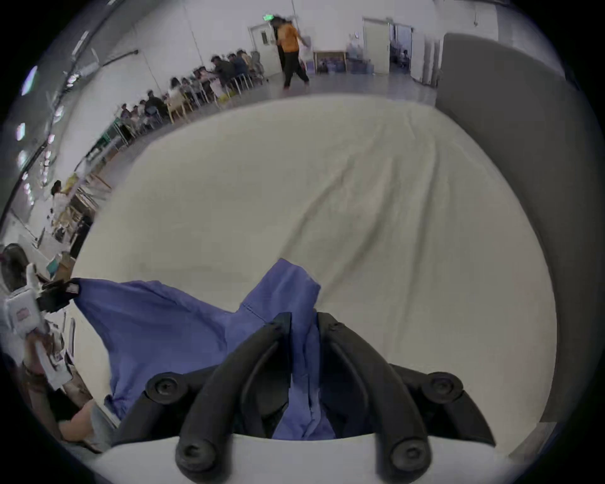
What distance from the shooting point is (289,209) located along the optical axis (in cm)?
34.1

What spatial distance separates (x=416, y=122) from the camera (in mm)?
508

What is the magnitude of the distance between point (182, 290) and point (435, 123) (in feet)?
3.316

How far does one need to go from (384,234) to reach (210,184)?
43.8 cm

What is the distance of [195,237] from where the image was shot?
1.125ft

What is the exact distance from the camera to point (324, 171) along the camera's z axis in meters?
0.385

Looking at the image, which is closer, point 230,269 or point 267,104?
point 230,269

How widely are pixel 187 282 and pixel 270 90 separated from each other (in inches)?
180.06

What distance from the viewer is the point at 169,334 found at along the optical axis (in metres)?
0.209

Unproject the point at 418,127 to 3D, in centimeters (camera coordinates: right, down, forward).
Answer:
(43.3, -42.8, 48.3)

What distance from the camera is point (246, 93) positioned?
10.724 feet

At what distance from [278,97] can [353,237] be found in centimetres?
364.0

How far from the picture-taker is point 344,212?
32.0 centimetres

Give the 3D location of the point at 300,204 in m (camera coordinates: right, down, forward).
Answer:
(-0.003, -0.072, 0.343)

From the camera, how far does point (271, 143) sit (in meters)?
0.493

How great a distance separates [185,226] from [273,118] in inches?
21.83

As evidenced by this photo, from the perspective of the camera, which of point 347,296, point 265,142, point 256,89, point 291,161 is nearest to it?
point 347,296

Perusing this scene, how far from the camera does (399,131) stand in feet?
1.525

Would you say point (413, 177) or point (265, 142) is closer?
point (413, 177)

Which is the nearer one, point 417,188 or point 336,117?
point 417,188

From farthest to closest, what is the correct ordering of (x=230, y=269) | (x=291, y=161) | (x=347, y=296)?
(x=291, y=161)
(x=230, y=269)
(x=347, y=296)

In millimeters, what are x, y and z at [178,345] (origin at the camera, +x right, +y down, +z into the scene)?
(-188, 156, 201)

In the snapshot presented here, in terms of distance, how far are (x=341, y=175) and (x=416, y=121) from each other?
0.513 metres
